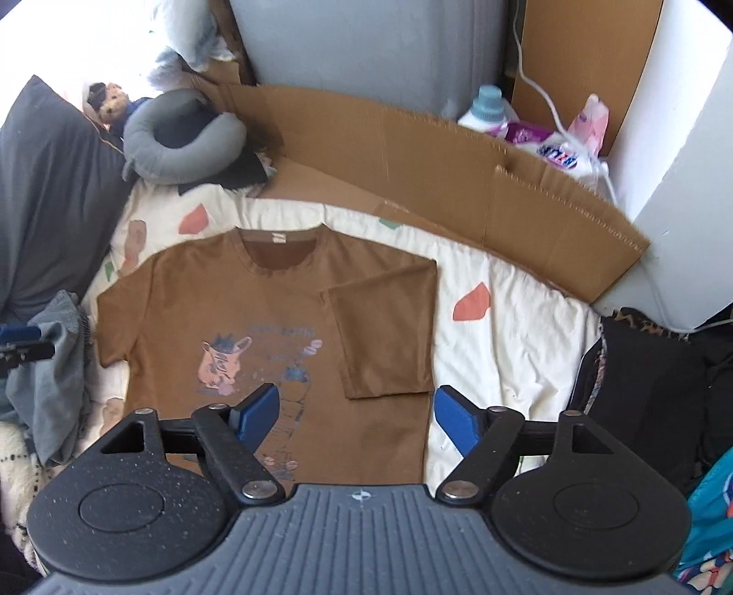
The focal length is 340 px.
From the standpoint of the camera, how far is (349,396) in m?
0.493

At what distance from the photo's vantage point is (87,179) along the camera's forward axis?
529mm

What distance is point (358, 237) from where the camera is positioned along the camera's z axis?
59.8 cm

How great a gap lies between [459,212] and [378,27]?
0.343m

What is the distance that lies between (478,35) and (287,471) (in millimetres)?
773

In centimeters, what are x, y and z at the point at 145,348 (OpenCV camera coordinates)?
(-42.2, 7.1, 55.6)

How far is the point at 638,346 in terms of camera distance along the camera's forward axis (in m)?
0.372

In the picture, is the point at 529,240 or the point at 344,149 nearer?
the point at 529,240

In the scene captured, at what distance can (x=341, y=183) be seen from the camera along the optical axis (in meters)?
0.700

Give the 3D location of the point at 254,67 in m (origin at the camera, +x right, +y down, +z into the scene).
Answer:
(-0.239, -0.524, 0.566)

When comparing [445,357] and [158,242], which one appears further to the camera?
[158,242]

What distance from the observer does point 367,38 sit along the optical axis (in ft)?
1.330

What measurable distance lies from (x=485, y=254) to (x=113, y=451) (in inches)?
23.05

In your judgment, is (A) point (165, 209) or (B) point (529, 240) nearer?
(B) point (529, 240)

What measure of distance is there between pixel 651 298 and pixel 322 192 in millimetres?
670

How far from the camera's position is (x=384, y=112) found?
1.567ft

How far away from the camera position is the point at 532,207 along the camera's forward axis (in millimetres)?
413

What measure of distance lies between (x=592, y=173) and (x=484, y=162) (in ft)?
0.546

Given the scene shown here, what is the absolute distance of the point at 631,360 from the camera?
1.175 feet

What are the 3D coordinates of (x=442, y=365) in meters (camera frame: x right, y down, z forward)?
(0.117, 0.081, 0.504)

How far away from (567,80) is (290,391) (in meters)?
0.770
